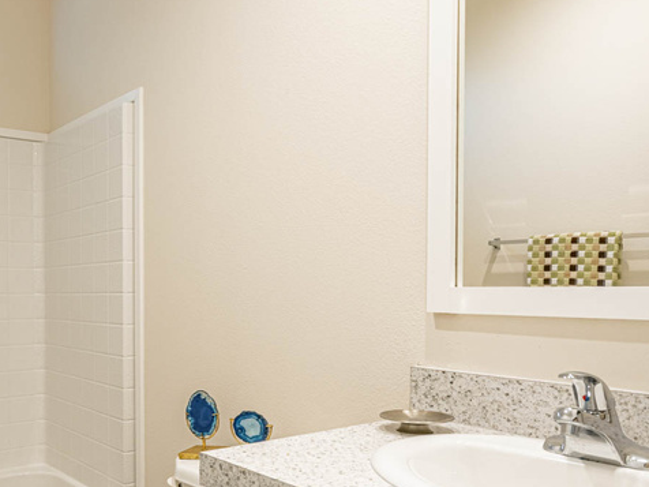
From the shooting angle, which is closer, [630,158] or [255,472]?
[255,472]

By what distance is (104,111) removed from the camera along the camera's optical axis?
2467 millimetres

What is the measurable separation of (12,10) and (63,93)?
0.46 metres

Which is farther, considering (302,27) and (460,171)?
(302,27)

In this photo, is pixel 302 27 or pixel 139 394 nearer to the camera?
pixel 302 27

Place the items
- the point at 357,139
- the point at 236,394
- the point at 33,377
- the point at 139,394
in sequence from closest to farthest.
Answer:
the point at 357,139 → the point at 236,394 → the point at 139,394 → the point at 33,377

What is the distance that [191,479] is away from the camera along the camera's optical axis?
5.37ft

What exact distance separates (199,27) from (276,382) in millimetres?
1104

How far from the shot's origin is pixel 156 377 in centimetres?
218

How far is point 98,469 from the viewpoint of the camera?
7.81 feet

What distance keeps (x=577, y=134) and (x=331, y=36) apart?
2.06 ft

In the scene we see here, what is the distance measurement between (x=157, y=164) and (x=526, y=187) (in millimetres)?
1284

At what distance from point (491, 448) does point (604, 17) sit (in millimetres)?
743

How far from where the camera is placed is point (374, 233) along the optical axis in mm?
1514

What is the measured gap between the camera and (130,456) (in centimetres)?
225

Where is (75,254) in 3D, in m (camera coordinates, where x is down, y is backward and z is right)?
(0.04, -2.60, -1.02)

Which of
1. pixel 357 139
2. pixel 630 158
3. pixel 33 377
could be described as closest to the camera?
pixel 630 158

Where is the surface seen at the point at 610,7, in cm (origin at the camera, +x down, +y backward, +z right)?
(-39, -125, 46)

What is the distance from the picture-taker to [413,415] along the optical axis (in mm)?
1250

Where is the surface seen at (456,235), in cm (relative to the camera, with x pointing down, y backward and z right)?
(-1, -137, 24)

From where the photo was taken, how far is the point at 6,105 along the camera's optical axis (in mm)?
2826

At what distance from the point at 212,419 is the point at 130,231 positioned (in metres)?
0.78

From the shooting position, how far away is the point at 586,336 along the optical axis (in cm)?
121
